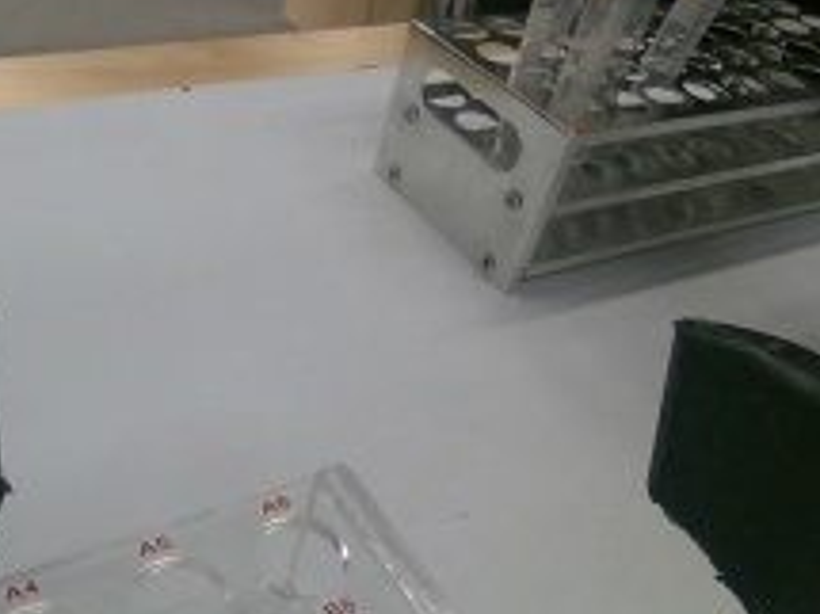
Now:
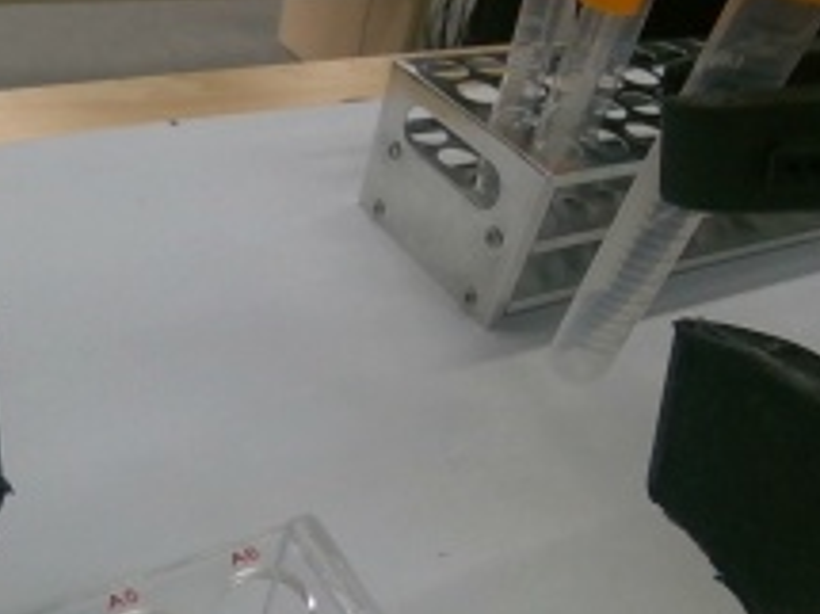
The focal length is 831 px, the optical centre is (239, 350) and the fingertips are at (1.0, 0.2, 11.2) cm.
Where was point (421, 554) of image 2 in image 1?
[446, 513]
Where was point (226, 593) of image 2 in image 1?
[259, 540]
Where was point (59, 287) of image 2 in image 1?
[72, 252]
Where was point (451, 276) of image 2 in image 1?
[469, 241]
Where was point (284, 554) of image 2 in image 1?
[315, 504]
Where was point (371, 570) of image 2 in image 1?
[403, 521]
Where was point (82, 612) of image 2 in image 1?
[113, 558]
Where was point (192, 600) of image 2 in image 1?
[224, 548]
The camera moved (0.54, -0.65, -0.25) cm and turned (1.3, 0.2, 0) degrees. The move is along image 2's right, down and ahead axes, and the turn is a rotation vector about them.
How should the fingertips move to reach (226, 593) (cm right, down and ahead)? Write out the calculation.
Same point in image 1: (259, 540)
Lens distortion: small
With the camera's turn undone = (259, 540) rotated by (-1.3, -0.2, 0) degrees = (256, 560)
Disparity in y = 560 - 593 = -33 px
Pixels from centre = 560 - 350 = 210 px
Depth = (focal length * move down - pixels from centre * move ahead) / disparity = (831 * (-0.65) - 210 * (-0.25)) / (-33) = (-540.15 - (-52.5)) / (-33) = -487.65 / (-33) = 14.8 cm
Right of the camera = (x - centre x) * depth / focal length = (226 - 239) * 14.8 / 831 = -0.2 cm
Down from the camera = (y - centre y) * depth / focal length = (593 - 350) * 14.8 / 831 = 4.3 cm
From the fingertips = (right, down, depth) - fingertips = (-0.2, 4.3, 14.8) - (1.0, 0.2, 11.2) = (-1.2, 4.1, 3.6) cm
Between the fingers? no
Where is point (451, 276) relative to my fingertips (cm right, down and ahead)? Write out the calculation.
Same point in image 1: (469, 241)
Lens distortion: small
With the camera's turn undone = (469, 241) rotated by (-1.3, -0.2, 0) degrees = (465, 260)
Disparity in y = 260 - 276 = -16 px
Pixels from centre = 260 - 350 = -90 px
Depth = (focal length * move down - pixels from centre * move ahead) / disparity = (831 * (-0.65) - (-90) * (-0.25)) / (-16) = (-540.15 - 22.5) / (-16) = -562.65 / (-16) = 35.2 cm
Right of the camera = (x - centre x) * depth / focal length = (451 - 239) * 35.2 / 831 = 9.0 cm
Down from the camera = (y - centre y) * depth / focal length = (276 - 350) * 35.2 / 831 = -3.1 cm
From the fingertips = (right, down, depth) - fingertips = (9.0, -3.1, 35.2) - (1.0, 0.2, 11.2) = (8.0, -3.3, 24.0) cm
Between the fingers? no
